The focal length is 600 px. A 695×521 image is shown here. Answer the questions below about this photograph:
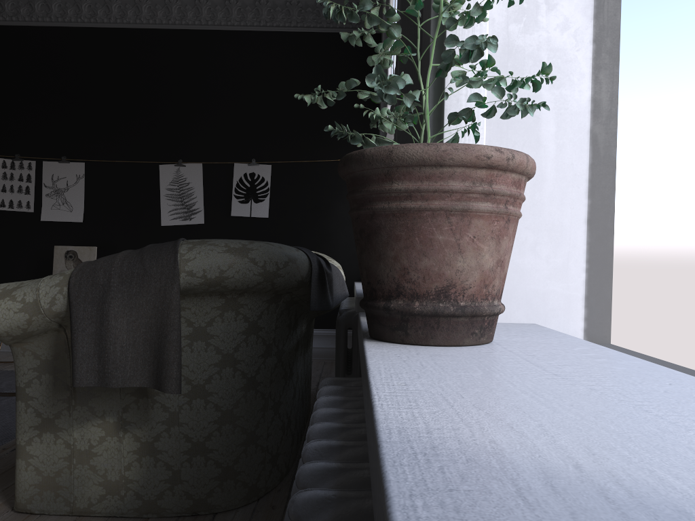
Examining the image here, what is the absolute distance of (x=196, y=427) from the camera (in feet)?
8.02

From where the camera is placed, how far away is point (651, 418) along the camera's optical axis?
1.90 ft

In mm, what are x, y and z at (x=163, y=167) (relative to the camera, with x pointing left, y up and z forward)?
(1982, 1130, 6498)

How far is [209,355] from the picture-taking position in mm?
2447

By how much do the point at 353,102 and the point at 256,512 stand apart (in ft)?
16.0

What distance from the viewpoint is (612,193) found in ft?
4.97

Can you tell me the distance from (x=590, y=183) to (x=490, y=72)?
0.38m

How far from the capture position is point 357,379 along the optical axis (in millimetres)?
1230

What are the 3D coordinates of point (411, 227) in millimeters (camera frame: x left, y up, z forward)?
(-109, 76, 1020)

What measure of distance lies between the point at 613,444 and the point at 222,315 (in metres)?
2.09

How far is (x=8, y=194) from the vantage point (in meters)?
6.51

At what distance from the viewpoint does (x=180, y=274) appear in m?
2.21

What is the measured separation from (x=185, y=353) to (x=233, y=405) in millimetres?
301

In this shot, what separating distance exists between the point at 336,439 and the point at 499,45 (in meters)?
1.14

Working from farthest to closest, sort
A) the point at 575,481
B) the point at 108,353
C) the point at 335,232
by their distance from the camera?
the point at 335,232, the point at 108,353, the point at 575,481

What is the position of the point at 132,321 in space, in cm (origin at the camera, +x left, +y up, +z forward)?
(79, -18, 220)

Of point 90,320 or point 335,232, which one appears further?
point 335,232

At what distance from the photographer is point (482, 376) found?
2.56ft

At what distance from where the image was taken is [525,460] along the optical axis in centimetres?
45

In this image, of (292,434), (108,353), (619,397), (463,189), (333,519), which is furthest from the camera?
(292,434)

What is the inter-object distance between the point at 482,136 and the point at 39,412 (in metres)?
2.05

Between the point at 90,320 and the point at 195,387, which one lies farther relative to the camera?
the point at 195,387

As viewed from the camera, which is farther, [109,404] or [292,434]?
[292,434]
